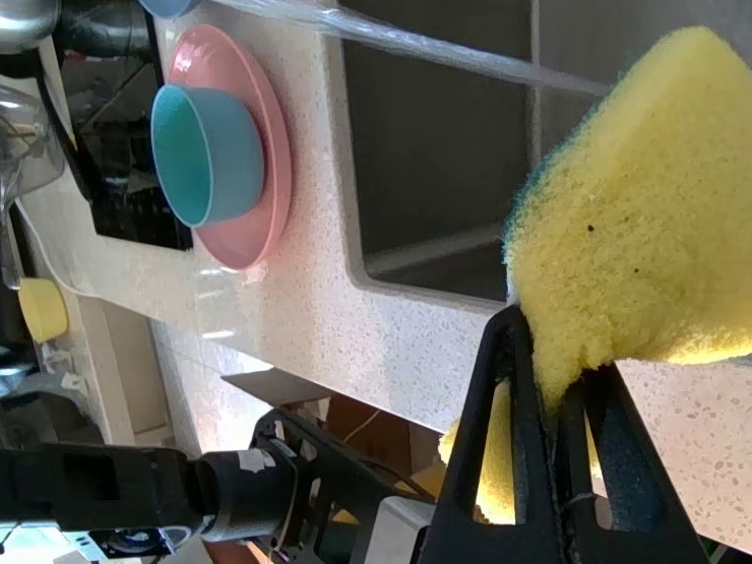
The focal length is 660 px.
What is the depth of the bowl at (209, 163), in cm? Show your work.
Physical size ≈ 10.2 cm
Edge pixels: (194, 87), (221, 221)
Apparent size = √((221 − 194)² + (221 − 87)²) = 137 px
Depth = focal length × physical size ÷ apparent size = 660 × 10.2 ÷ 137 = 49.1 cm
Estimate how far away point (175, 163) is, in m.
0.561
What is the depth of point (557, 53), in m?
0.584
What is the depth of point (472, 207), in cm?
59.5
